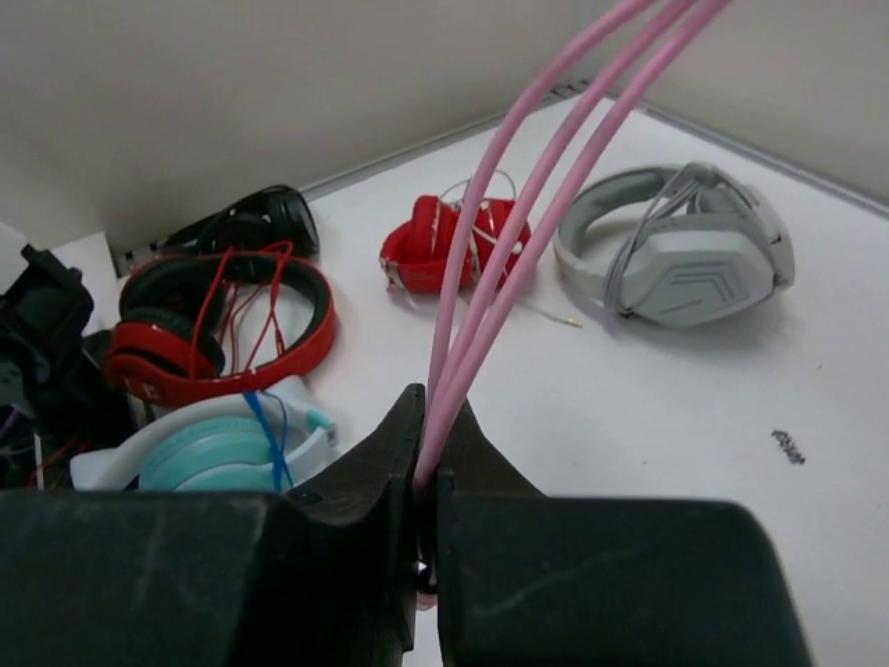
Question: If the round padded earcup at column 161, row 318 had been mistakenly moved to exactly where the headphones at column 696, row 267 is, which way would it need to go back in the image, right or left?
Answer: left

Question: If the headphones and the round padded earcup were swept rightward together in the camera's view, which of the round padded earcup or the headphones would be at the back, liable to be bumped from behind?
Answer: the round padded earcup

